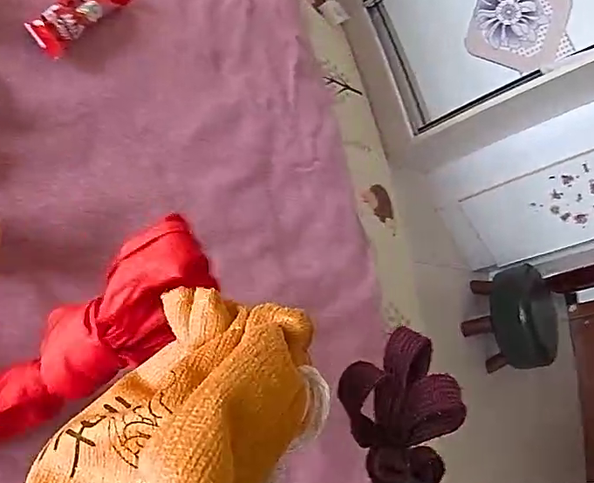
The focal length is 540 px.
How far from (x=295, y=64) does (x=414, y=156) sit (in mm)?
1201

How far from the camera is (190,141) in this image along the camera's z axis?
16.22 inches

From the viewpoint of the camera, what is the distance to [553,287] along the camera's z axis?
2419 mm

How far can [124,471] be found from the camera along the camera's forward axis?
0.111 m

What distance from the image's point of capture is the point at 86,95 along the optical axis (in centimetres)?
36.1

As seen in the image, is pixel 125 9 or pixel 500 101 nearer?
pixel 125 9

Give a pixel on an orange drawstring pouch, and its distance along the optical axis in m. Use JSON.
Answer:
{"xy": [171, 448], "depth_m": 0.094}

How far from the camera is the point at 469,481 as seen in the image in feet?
4.991

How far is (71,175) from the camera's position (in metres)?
0.330

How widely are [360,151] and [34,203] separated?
133.4 centimetres

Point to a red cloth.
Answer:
[92, 334]

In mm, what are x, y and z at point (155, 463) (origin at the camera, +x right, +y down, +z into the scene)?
(-26, 41, 91)

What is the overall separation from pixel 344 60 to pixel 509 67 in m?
0.543

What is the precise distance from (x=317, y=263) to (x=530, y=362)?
1.379 m

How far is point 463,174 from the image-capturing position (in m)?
1.718

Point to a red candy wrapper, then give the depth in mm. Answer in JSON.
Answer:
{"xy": [79, 13], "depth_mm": 355}

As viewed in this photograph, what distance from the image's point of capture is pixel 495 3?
4.701 feet

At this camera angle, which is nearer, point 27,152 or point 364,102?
point 27,152

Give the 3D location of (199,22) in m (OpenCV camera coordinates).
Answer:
(-0.080, -0.210, 0.474)

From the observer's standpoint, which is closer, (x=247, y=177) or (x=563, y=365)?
(x=247, y=177)
